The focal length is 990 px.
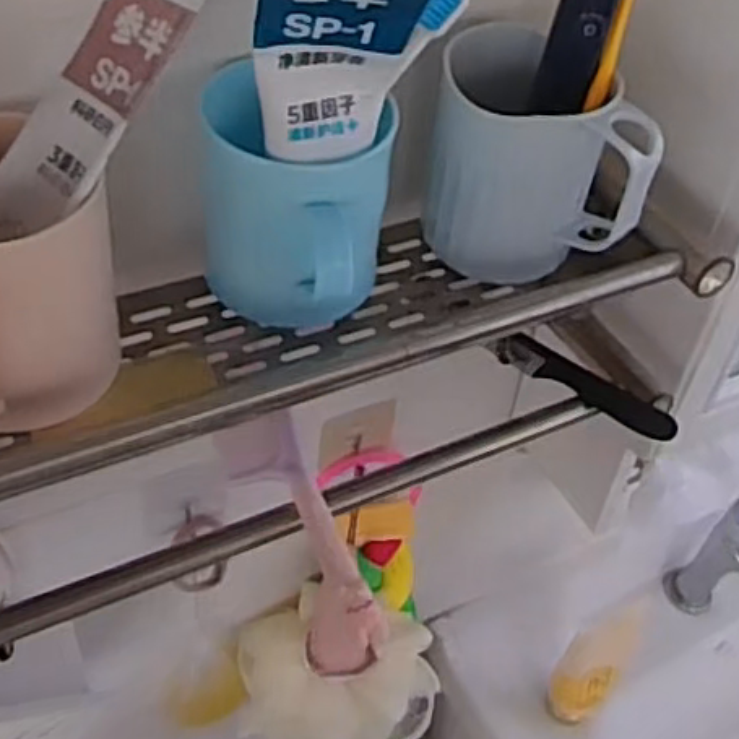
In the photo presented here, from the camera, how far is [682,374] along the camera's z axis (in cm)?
56.8

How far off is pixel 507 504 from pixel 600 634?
14.1cm

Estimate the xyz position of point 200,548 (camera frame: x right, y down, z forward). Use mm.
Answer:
(-77, 81, 456)

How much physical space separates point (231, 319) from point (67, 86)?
131 mm

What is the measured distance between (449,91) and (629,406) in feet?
0.661

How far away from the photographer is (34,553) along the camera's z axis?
1.932ft

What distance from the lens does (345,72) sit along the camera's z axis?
38.0cm

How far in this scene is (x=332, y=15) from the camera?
0.351 m

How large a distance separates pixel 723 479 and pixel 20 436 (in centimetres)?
55.9

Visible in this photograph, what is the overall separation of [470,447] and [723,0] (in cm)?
25.6

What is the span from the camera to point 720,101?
48.8cm

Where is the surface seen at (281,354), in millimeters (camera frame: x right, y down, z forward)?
(-40, -7, 455)

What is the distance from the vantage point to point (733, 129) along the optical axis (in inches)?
19.16

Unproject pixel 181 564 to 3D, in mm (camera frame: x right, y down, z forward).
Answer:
(-85, 88, 451)

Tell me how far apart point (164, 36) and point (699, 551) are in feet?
2.658

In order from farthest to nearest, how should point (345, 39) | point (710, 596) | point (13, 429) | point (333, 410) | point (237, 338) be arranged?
point (710, 596), point (333, 410), point (237, 338), point (13, 429), point (345, 39)

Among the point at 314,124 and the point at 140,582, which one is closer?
the point at 314,124

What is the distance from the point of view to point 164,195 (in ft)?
1.594

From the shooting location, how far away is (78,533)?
1.989 feet

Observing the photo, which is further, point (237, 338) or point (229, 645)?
point (229, 645)

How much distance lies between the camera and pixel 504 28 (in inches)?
18.86

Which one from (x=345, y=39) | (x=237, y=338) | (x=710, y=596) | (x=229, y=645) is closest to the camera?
(x=345, y=39)

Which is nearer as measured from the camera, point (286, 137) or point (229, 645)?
point (286, 137)
